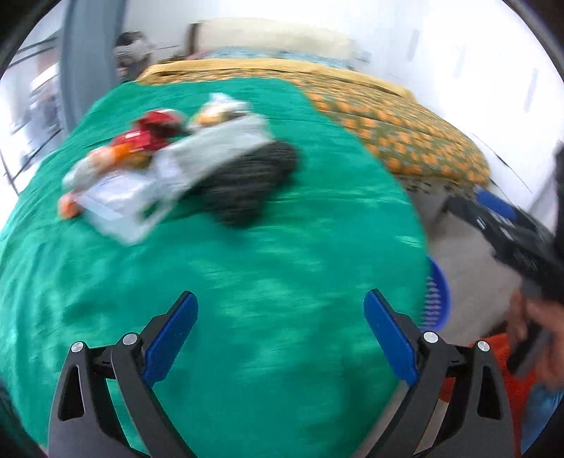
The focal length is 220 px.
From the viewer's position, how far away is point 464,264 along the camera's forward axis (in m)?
0.82

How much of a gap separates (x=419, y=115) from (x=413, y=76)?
1.72 meters

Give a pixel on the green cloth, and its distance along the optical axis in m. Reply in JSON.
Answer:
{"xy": [247, 282], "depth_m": 0.146}

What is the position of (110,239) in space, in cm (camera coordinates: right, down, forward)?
(-15.2, 0.3, 14.9)

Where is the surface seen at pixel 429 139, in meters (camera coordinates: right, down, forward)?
(0.562, -0.366, 0.614)

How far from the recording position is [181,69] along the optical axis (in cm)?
77.3

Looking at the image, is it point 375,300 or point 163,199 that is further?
point 163,199

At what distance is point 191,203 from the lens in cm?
18.6

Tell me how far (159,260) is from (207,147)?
105mm

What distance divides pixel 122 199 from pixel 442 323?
1.897ft

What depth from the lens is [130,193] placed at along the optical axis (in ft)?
0.47

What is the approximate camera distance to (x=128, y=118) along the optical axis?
0.35 m

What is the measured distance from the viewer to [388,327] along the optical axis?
82mm

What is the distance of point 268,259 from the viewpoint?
0.16 meters

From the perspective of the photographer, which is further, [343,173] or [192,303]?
[343,173]

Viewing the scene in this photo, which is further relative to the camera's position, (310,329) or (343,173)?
(343,173)

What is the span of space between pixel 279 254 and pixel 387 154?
0.57 metres

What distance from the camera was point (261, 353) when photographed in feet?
0.38
